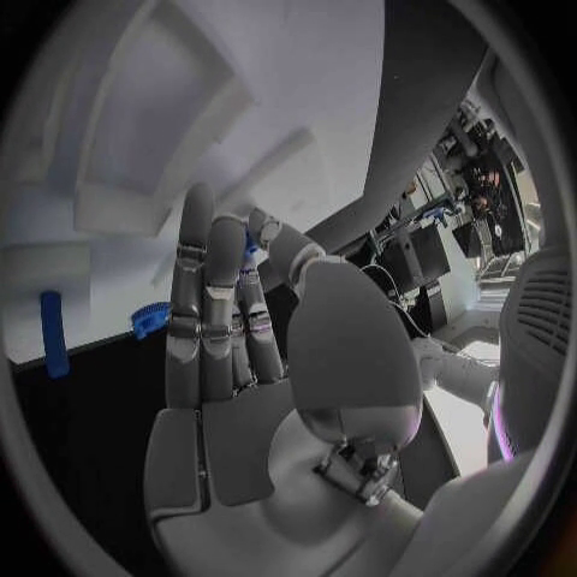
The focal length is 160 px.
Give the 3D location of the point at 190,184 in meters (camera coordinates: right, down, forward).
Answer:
(-0.048, -0.043, 0.069)

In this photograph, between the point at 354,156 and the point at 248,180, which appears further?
the point at 354,156

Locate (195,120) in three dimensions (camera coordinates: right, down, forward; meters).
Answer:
(-0.034, -0.051, 0.044)

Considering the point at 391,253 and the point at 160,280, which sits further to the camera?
the point at 391,253

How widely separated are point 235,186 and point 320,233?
0.236 meters

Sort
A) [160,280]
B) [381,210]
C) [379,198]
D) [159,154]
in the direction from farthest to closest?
[381,210]
[379,198]
[160,280]
[159,154]

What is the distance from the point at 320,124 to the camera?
2.82 inches

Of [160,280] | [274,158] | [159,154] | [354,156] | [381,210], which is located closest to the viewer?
[159,154]

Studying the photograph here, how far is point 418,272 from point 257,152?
47.01 inches

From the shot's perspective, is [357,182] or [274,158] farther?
[357,182]

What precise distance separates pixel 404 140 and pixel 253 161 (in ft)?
0.515

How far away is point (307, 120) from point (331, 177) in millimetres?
67

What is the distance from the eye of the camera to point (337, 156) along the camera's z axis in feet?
0.339

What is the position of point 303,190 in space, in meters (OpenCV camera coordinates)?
(0.017, -0.065, 0.125)

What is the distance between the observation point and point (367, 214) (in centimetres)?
32.2

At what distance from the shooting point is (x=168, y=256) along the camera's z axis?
114 millimetres

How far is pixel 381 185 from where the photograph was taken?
0.659 ft

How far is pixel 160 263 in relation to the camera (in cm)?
11.5

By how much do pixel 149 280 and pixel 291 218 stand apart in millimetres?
153

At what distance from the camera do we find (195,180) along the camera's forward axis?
70 mm

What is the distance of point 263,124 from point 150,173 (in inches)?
2.14

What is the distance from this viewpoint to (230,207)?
10.0 cm

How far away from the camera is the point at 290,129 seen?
68 mm
